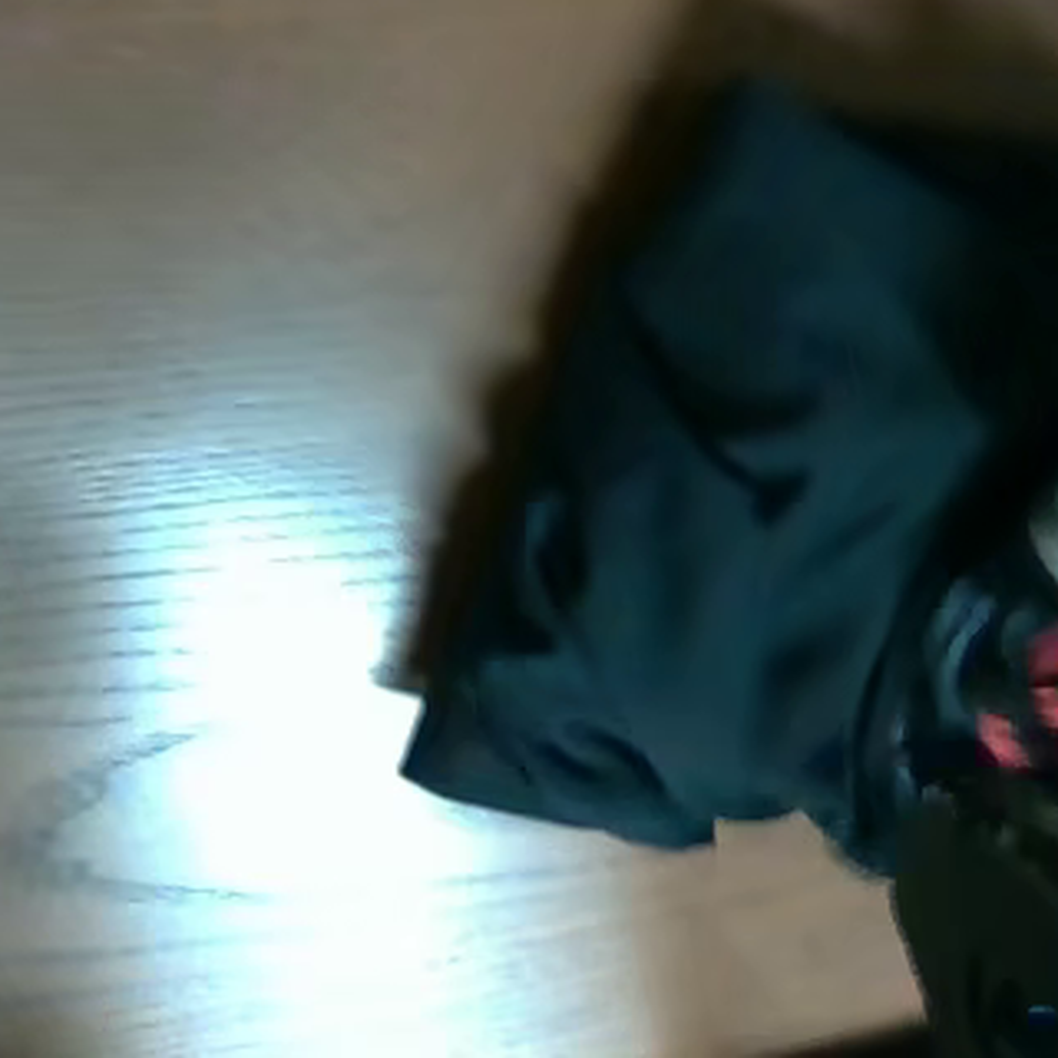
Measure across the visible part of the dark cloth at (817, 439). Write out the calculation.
Actual size ≈ 21.2 cm
Edge pixels: (604, 827), (983, 138)
Size in the image = sqrt((983 - 604)^2 + (827 - 138)^2) = 786 px
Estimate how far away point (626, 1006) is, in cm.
37.4
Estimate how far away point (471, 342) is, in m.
0.272
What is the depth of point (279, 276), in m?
0.254
